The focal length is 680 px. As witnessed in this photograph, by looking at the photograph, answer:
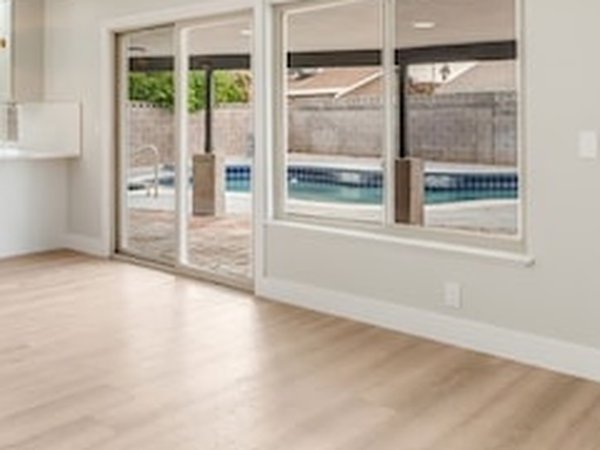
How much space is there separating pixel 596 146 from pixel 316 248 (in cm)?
191

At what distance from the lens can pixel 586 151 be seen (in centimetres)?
337

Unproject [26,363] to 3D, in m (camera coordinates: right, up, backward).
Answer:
(-1.42, -0.69, -3.59)

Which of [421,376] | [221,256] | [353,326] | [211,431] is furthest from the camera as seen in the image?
[221,256]

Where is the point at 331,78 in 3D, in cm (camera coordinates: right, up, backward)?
(22, 107, -477)

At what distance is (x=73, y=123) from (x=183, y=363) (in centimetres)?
359

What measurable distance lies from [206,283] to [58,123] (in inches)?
98.0

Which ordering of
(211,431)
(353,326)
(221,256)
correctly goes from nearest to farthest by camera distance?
(211,431) < (353,326) < (221,256)

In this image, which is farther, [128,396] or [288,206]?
[288,206]

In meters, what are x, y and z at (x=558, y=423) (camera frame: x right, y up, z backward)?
(1.07, -0.79, -3.02)

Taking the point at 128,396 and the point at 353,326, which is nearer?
the point at 128,396

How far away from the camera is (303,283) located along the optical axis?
4686mm

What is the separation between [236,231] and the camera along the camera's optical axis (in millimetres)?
7715

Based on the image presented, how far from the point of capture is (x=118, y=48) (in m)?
6.00

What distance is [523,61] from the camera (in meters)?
3.55

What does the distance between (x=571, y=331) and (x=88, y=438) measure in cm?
232

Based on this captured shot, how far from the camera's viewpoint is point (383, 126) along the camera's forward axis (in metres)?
4.28

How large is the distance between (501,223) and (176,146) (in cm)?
276

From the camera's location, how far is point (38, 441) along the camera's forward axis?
9.14 feet

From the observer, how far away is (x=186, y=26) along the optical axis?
532cm

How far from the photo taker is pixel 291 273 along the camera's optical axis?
4.76 metres

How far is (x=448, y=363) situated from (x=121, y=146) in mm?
3786

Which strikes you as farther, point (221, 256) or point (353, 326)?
point (221, 256)
